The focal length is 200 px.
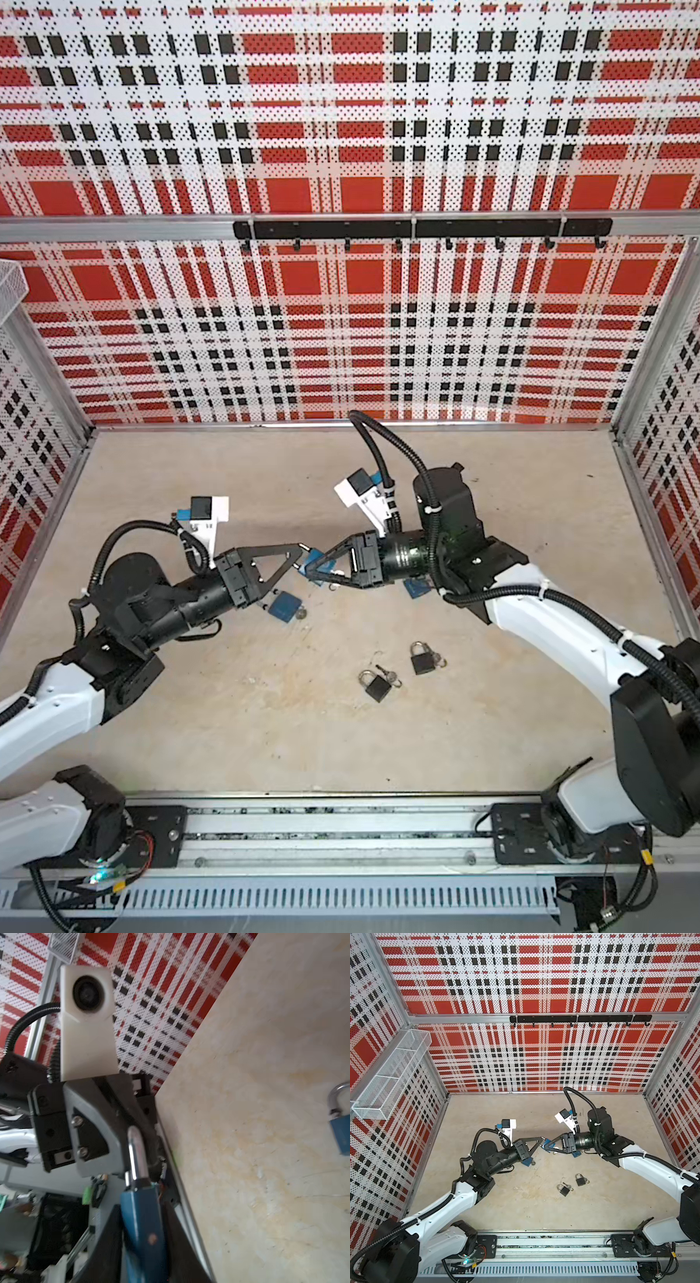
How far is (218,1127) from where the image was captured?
1.407ft

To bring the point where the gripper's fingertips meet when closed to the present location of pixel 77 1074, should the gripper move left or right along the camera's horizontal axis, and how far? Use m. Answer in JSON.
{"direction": "left", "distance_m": 0.062}

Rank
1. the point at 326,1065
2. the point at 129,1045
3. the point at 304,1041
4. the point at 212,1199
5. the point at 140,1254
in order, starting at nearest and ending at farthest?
the point at 140,1254 → the point at 326,1065 → the point at 304,1041 → the point at 212,1199 → the point at 129,1045

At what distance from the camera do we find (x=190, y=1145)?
0.477 metres

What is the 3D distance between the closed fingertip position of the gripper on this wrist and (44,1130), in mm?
93

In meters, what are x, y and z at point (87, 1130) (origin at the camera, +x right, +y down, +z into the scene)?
(-0.061, 0.015, 0.128)

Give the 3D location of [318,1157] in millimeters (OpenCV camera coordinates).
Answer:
(175, 59, 286)

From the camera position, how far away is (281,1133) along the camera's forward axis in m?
0.329

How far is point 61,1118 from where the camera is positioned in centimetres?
13.6

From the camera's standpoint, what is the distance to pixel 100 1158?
4.24 inches

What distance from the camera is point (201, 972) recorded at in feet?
1.932

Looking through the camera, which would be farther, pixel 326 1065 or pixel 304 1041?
pixel 304 1041

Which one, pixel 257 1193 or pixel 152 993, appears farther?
pixel 152 993

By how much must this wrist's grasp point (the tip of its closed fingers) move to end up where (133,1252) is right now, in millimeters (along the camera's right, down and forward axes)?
(4, -1, -25)

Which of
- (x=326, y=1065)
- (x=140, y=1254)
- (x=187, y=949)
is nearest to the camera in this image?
(x=140, y=1254)

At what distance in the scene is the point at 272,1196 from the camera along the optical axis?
31.1cm

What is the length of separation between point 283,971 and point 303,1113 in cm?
28.0

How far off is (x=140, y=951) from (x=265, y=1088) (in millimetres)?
456

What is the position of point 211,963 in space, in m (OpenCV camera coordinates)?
(0.099, -0.390, 0.584)

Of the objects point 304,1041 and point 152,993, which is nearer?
point 304,1041

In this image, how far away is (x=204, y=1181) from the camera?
1.355ft

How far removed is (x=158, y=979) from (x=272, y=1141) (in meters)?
0.494

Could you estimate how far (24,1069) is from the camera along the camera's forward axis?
17.7 centimetres

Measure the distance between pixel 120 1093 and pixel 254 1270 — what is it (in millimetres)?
313

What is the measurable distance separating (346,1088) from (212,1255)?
0.301 meters

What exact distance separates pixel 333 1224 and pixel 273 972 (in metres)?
0.427

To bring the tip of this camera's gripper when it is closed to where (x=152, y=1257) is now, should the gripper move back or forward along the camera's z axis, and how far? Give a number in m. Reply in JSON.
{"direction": "back", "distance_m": 0.027}
